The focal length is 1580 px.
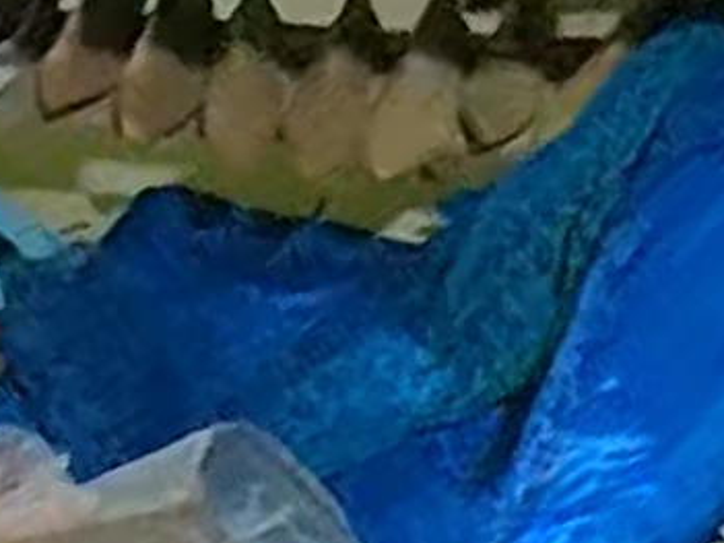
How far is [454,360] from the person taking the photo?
1.434 metres

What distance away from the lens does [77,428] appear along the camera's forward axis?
1.504 meters

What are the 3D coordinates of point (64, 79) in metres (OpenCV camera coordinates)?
(-0.282, -0.183, 1.527)

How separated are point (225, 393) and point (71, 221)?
1.076ft

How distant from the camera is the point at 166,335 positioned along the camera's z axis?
155.5 cm

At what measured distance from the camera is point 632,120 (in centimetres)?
133.2

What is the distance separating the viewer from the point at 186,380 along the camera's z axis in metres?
1.513

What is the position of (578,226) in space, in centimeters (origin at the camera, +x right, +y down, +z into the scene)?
(18.8, -3.9, 135.8)

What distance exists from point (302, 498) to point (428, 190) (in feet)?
1.135

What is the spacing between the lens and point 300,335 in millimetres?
1514

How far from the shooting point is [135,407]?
1506 millimetres

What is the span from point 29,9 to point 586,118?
0.559m

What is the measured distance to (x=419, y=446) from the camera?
141.9 cm

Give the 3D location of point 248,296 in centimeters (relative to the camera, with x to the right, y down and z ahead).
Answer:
(-11.0, 2.4, 155.6)

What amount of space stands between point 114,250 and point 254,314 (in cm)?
17.7

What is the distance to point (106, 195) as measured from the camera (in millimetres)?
1718

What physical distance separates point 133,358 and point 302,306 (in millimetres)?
171

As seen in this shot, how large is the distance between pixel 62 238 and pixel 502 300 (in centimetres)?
49.6
